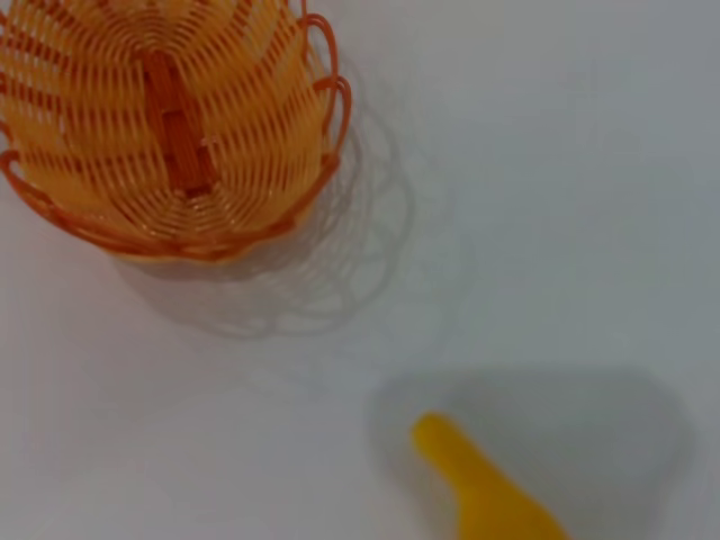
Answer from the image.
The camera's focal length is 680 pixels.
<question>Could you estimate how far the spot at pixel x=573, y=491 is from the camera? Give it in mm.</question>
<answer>210 millimeters</answer>
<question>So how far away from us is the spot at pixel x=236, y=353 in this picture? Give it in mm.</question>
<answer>229 millimeters</answer>
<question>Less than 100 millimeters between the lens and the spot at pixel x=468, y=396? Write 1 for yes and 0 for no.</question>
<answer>0</answer>
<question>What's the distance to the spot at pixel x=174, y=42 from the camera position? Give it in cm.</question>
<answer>28.8 centimeters</answer>
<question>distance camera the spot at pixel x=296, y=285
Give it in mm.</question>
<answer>242 millimeters</answer>
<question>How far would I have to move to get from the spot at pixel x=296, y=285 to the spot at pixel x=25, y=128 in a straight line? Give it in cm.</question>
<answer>11.1 centimeters</answer>
